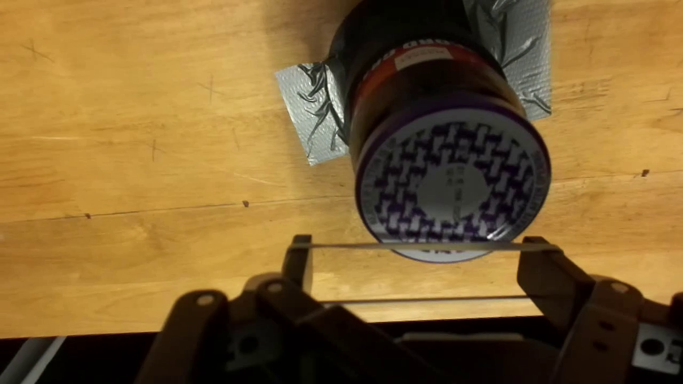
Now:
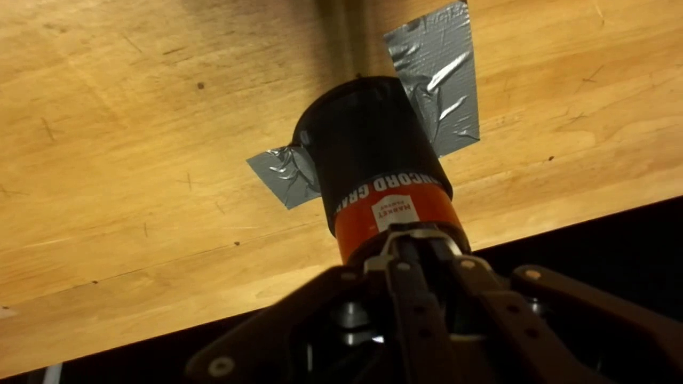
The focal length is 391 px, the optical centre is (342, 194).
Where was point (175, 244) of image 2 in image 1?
[179, 183]
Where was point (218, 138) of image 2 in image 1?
[251, 31]
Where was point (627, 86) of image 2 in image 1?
out of view
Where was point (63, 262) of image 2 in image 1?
[63, 173]
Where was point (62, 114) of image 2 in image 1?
out of view
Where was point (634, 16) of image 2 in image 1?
out of view
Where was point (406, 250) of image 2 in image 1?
on the gripper
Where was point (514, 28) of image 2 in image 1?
out of view
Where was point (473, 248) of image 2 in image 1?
hidden
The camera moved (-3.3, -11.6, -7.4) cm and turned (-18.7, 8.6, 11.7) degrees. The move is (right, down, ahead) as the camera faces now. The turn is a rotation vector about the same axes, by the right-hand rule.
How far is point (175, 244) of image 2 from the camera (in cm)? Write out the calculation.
Match in image 1: (179, 183)
Lens distortion: small
Corrected for the turn = (179, 183) rotated by (18.7, -8.6, -11.7) degrees = (81, 89)
Parallax in y = 89 − 244 = -155 px
Pixels from centre = 89 − 194 = -105 px
Depth = (focal length × move down − pixels from centre × move ahead) ÷ parallax = (391 × (-11.6) − (-105) × (-7.4)) ÷ (-155) = (-4535.6 − 777) ÷ (-155) = -5312.6 ÷ (-155) = 34.3 cm
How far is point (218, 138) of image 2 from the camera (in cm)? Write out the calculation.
Match in image 1: (251, 31)
Lens distortion: small
Corrected for the turn = (251, 31) rotated by (18.7, -8.6, -11.7) degrees = (100, -129)
Parallax in y = -129 − 138 = -267 px
Pixels from centre = -129 − 194 = -323 px
Depth = (focal length × move down − pixels from centre × move ahead) ÷ parallax = (391 × (-11.6) − (-323) × (-7.4)) ÷ (-267) = (-4535.6 − 2390.2) ÷ (-267) = -6925.8 ÷ (-267) = 25.9 cm
